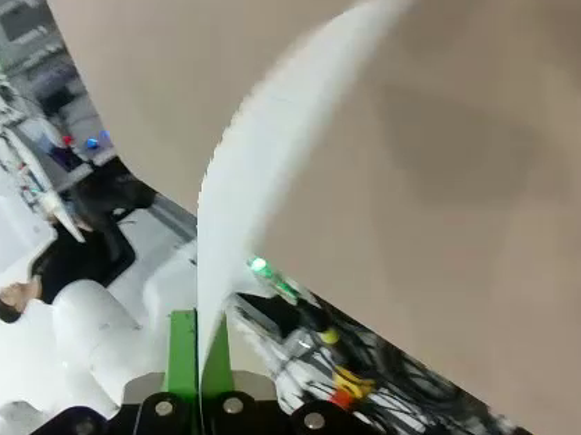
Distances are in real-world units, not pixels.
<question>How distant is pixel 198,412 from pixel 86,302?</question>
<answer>70.9 centimetres</answer>
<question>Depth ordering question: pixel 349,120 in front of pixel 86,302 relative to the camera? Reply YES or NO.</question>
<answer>YES</answer>
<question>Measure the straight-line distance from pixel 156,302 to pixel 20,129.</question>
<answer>194.8 centimetres</answer>
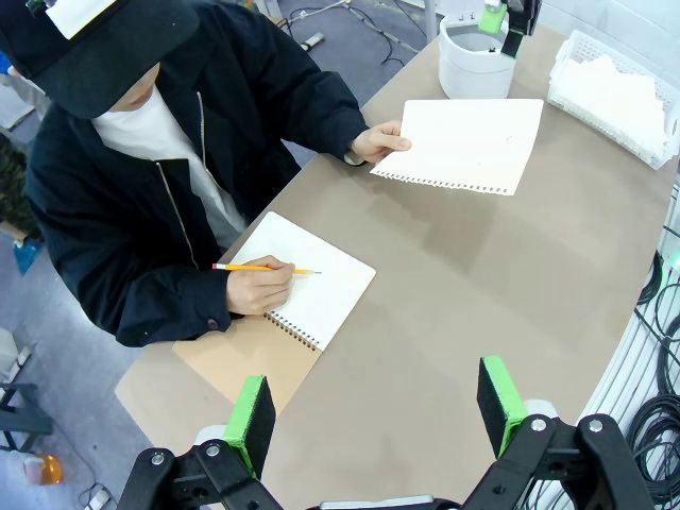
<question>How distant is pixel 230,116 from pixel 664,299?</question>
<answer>90.1 centimetres</answer>
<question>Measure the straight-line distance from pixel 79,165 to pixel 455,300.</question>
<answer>58.3 centimetres</answer>
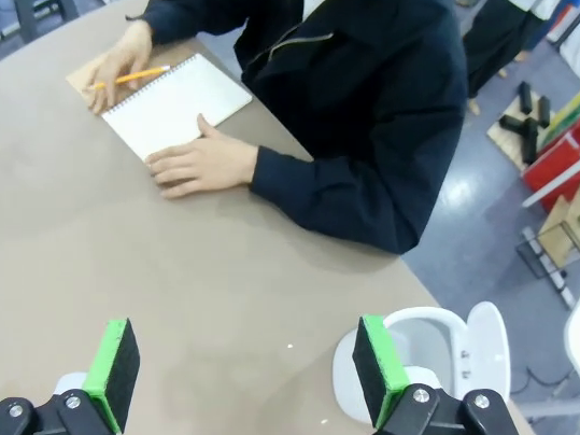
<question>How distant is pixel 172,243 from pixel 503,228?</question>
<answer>173.3 centimetres</answer>
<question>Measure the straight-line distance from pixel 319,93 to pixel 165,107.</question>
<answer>24.9 centimetres</answer>
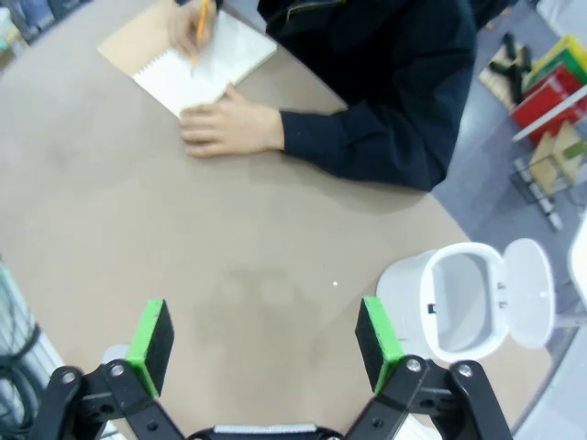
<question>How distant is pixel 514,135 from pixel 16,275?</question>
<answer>227.4 centimetres</answer>
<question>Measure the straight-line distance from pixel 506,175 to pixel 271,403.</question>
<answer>178.6 centimetres</answer>
